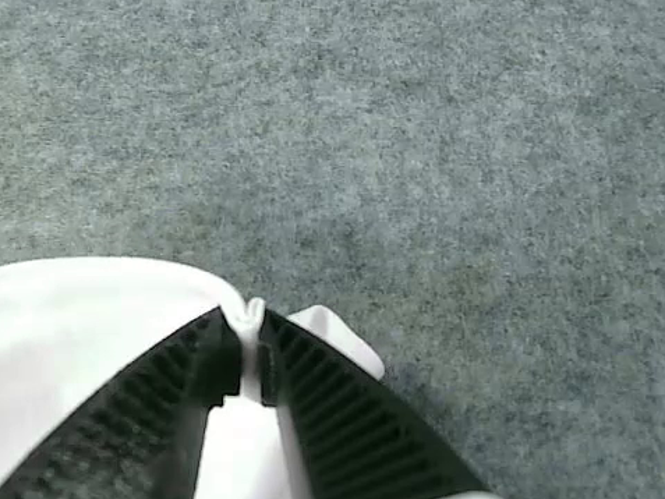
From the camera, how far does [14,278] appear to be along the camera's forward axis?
0.535 feet

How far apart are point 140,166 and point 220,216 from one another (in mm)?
33

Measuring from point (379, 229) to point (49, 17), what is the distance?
14.1cm

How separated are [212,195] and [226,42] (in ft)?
0.18

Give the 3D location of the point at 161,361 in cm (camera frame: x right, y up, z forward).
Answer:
(-3.1, -2.0, 11.3)

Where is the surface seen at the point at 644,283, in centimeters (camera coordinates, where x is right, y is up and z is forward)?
(8.1, -0.9, 17.1)

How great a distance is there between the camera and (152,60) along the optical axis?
20.7 centimetres

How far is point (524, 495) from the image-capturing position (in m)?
0.16

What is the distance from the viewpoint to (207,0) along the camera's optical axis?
213 mm

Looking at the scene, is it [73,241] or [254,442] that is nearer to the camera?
[254,442]

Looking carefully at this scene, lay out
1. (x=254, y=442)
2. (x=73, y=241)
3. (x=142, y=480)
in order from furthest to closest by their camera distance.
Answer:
(x=73, y=241) → (x=254, y=442) → (x=142, y=480)

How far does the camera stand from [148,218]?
0.19 meters

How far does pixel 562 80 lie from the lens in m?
0.19

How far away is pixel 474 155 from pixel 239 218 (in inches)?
2.79

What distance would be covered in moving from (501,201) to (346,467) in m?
0.11

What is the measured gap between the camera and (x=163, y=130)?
19.9cm

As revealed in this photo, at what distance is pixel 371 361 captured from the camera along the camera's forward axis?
6.63 inches

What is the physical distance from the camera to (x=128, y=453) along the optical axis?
9.0 centimetres

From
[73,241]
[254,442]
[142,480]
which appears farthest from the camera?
[73,241]

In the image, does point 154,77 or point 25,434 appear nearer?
point 25,434

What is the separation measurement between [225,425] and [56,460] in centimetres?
7.0

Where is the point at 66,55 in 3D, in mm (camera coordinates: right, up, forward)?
(-91, 67, 211)
